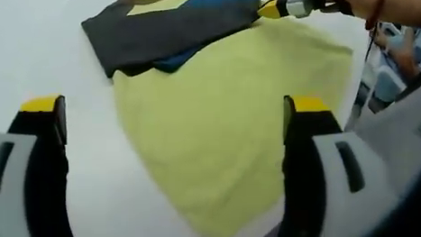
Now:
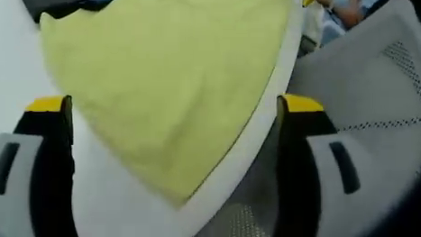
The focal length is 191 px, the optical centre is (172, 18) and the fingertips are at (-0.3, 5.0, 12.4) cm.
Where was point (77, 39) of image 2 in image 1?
[151, 101]
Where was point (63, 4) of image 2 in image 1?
[136, 62]
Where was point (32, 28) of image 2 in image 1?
[104, 82]
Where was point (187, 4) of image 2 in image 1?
[257, 71]
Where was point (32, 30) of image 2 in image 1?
[104, 84]
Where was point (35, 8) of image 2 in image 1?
[108, 63]
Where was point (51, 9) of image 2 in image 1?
[125, 67]
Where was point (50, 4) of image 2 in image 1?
[123, 62]
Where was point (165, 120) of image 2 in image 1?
[222, 180]
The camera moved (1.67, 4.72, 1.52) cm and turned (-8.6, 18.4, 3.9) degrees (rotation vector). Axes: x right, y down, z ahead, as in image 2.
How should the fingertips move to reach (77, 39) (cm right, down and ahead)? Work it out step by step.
Same point in image 1: (151, 101)
Lens distortion: too large to triangulate
Depth ≈ 18.8 cm
Right of the camera ≈ -10.3 cm
Down from the camera ≈ 2.2 cm
From the fingertips = (right, down, depth) - fingertips = (-10.3, 2.2, 18.8) - (-0.3, 5.0, 12.4) = (-10.0, -2.8, 6.4) cm
Between the fingers? no
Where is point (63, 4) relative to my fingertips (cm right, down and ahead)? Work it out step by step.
Same point in image 1: (136, 62)
Lens distortion: too large to triangulate
Depth ≈ 21.3 cm
Right of the camera ≈ -13.9 cm
Down from the camera ≈ -1.8 cm
From the fingertips = (right, down, depth) - fingertips = (-13.9, -1.8, 21.3) - (-0.3, 5.0, 12.4) = (-13.6, -6.8, 8.9) cm
Between the fingers? no
